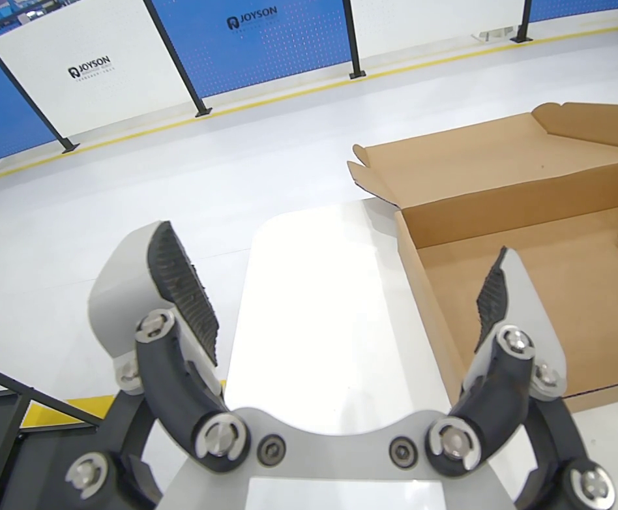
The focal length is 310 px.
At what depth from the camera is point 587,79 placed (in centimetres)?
163.1

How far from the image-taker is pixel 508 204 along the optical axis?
332mm

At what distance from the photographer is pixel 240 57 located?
7.334 ft

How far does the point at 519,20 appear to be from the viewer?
81.19 inches

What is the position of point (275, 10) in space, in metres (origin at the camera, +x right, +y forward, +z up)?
(-0.241, 2.025, 1.691)

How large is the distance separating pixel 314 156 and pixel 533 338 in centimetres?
177.9

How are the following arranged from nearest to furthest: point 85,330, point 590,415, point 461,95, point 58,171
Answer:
point 590,415 < point 85,330 < point 461,95 < point 58,171

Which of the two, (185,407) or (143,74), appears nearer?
(185,407)

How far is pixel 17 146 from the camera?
2437 millimetres

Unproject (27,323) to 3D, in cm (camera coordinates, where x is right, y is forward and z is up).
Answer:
(-125.1, 142.8, -30.5)

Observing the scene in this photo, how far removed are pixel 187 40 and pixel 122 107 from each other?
713 millimetres

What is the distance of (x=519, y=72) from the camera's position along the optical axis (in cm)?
185.0

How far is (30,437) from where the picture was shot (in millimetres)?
926

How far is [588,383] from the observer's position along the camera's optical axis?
0.23 m

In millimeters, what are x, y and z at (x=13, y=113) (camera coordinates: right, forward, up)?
(-2184, 2244, 1036)

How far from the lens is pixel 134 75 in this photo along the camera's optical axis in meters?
2.19

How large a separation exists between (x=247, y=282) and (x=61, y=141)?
9.677 feet

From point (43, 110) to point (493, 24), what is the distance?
3.46 metres

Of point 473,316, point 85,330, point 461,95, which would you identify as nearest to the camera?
point 473,316

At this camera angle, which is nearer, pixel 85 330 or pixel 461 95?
pixel 85 330

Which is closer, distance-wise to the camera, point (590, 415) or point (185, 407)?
point (185, 407)

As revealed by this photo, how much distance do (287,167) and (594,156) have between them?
5.021ft

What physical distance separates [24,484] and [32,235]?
4.975 ft
